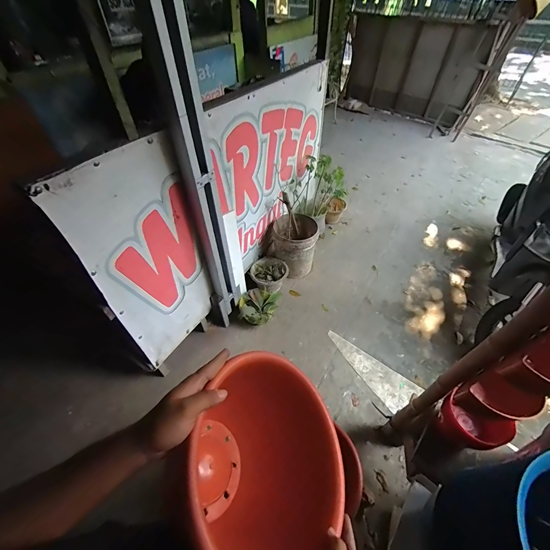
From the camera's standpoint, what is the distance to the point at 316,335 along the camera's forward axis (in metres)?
1.661

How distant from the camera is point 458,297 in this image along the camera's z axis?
71.69 inches

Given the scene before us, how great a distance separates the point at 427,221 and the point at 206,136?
209.3cm

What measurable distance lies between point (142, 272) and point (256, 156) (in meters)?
0.813

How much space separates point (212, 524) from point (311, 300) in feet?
4.637

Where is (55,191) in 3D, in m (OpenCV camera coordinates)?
(-0.544, -0.206, 0.675)

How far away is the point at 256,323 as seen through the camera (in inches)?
62.09

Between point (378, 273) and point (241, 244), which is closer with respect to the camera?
point (241, 244)

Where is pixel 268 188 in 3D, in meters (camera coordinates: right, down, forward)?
(-0.039, -0.508, 1.602)

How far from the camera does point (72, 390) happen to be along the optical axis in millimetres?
1197

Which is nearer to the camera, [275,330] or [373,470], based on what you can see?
[373,470]

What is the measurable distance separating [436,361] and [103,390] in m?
1.719

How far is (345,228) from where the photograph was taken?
2.279m

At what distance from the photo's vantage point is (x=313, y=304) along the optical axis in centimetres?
179.1

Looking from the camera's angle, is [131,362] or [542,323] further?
[131,362]

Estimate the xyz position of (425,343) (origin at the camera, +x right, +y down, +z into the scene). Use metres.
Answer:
(0.859, 0.391, 1.556)

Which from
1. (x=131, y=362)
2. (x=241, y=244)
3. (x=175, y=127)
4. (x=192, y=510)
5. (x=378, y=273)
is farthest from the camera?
(x=378, y=273)

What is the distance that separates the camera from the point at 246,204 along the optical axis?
1489mm

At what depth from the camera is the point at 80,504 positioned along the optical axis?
11.77 inches

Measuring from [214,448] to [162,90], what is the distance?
0.971m

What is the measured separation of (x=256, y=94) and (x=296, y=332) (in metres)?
1.280

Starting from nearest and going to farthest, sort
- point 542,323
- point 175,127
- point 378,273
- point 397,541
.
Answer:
point 542,323 → point 397,541 → point 175,127 → point 378,273

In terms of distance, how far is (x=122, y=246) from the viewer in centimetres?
90.6
